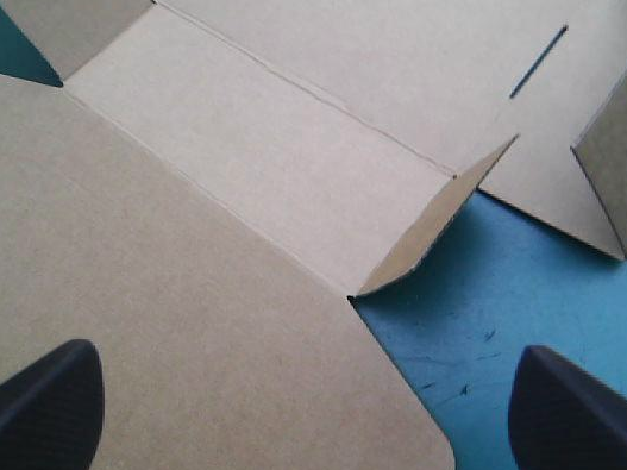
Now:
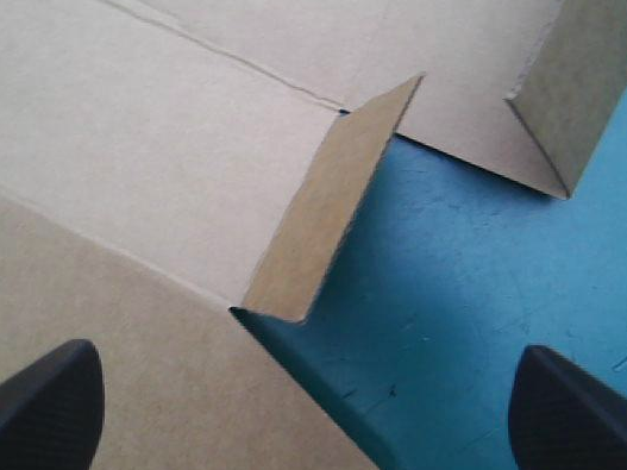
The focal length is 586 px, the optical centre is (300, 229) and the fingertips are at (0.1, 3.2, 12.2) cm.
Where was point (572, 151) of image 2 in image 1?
out of view
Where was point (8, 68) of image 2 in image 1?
[224, 117]
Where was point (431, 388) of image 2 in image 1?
[497, 393]
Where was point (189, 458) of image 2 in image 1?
[295, 404]
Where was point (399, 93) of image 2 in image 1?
[494, 154]
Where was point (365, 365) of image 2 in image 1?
[446, 365]
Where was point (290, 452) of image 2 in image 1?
[376, 412]
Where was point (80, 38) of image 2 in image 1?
[276, 106]
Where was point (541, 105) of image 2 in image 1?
[598, 162]
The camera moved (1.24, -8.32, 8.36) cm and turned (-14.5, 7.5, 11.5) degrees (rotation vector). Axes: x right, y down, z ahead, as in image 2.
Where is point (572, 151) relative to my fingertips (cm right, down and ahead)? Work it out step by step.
Match in image 1: out of view, so can't triangulate
Depth by eye ≈ 21.3 cm
Right of the camera = (x - centre x) * depth / focal length = (572 - 300) * 21.3 / 586 = 9.9 cm
Down from the camera = (y - centre y) * depth / focal length = (151 - 229) * 21.3 / 586 = -2.8 cm
Offset = (right, down, depth) - fingertips = (9.9, -2.8, 21.3) - (0.1, 3.2, 12.2) = (9.8, -6.0, 9.1) cm
Is that point where the fingertips would close? no
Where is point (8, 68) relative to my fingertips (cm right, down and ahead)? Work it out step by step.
Match in image 1: (224, 117)
Lens distortion: small
Without the rotation = (224, 117) rotated by (14.5, -7.5, -11.5) degrees = (95, -25)
Disparity in y = -25 - 68 = -93 px
Pixels from centre = -25 - 229 = -254 px
Depth = (focal length * move down - pixels from centre * move ahead) / disparity = (586 * (-8.32) - (-254) * 8.36) / (-93) = (-4875.52 - (-2123.44)) / (-93) = -2752.08 / (-93) = 29.6 cm
Right of the camera ≈ -14.6 cm
Down from the camera ≈ -8.1 cm
Offset = (right, down, depth) - fingertips = (-14.6, -8.1, 29.6) - (0.1, 3.2, 12.2) = (-14.7, -11.3, 17.4) cm
Is that point where the fingertips would close? no
